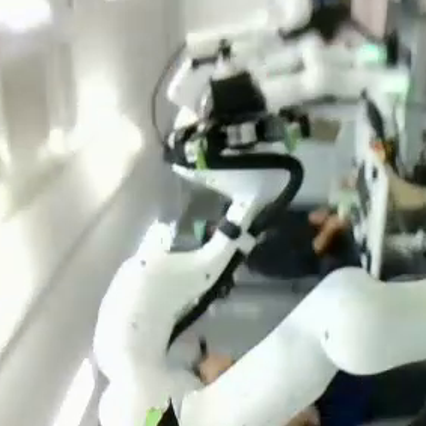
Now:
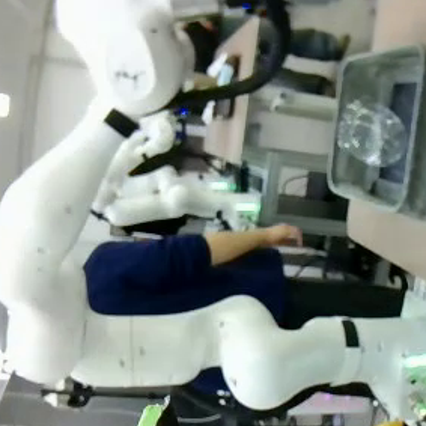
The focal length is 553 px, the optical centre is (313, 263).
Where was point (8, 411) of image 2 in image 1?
hidden
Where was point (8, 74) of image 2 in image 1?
out of view
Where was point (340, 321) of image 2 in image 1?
out of view
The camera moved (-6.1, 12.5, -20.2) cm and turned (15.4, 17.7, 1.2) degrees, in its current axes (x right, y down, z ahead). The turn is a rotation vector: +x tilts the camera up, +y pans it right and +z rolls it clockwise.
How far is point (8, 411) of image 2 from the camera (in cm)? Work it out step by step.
Same point in image 1: hidden, so can't triangulate
Depth ≈ 361.3 cm
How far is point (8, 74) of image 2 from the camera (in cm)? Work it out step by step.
Same point in image 1: out of view, so can't triangulate
Depth ≈ 412.1 cm
